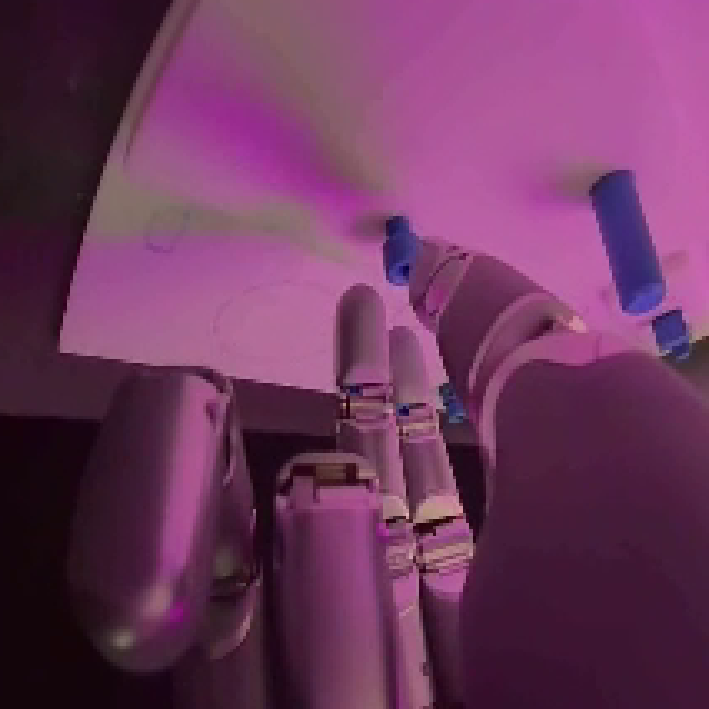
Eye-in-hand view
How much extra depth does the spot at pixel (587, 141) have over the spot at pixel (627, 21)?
The gap is 3.7 cm.
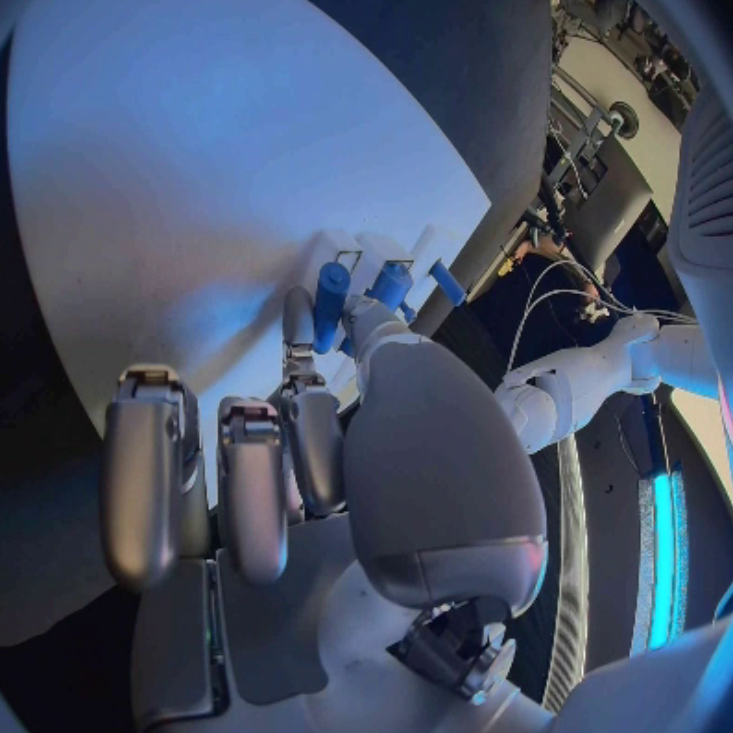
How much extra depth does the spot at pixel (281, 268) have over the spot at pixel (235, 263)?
The gap is 2.2 cm.
